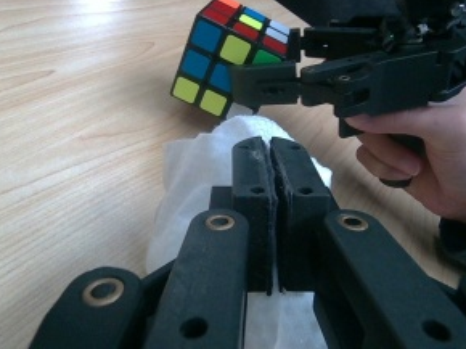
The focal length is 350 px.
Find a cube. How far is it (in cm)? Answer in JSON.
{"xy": [237, 37], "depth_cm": 19.5}
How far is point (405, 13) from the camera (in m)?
0.185
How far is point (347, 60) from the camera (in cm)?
19.1
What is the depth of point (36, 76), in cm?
22.1
